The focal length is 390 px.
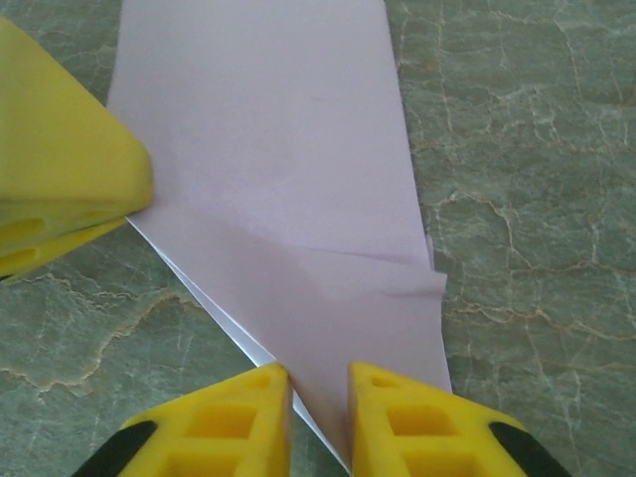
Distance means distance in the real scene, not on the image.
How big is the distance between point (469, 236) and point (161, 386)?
0.11 meters

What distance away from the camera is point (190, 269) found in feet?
0.45

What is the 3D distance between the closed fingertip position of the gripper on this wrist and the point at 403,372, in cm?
3.1

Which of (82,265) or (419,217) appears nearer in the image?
(419,217)

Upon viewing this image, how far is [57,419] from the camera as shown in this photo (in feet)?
0.44

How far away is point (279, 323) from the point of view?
0.12 m

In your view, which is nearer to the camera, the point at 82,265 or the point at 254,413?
the point at 254,413

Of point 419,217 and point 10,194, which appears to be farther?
point 419,217

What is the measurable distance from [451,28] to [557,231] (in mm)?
89

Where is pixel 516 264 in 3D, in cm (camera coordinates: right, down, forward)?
(6.0, 0.9, 11.9)

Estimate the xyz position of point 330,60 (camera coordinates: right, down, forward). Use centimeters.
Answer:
(0.3, -7.1, 15.6)

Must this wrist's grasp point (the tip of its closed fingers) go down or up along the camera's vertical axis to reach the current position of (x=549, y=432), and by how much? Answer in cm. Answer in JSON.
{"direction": "down", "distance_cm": 1.8}

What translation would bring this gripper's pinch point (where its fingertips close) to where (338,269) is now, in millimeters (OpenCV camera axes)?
(5, -24, 33)

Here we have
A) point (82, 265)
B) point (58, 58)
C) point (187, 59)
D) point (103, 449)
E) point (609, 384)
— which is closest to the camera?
point (103, 449)

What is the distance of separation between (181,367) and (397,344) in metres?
0.07

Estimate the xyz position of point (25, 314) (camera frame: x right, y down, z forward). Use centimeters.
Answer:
(-11.5, 3.1, 15.0)

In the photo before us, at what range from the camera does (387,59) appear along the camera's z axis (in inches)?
6.00

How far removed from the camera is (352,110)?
0.15 meters

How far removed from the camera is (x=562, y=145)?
5.03 inches

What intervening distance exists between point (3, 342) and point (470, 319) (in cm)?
17.1

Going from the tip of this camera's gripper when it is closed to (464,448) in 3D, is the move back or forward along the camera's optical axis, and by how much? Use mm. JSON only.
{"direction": "back", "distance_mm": 35}

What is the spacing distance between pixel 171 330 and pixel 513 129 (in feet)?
0.45

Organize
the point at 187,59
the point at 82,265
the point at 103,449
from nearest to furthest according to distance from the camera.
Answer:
the point at 103,449 < the point at 82,265 < the point at 187,59

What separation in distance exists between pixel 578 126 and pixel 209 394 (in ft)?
0.45

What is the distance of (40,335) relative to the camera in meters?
0.14

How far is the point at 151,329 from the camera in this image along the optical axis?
137 millimetres

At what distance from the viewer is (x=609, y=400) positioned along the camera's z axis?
104mm
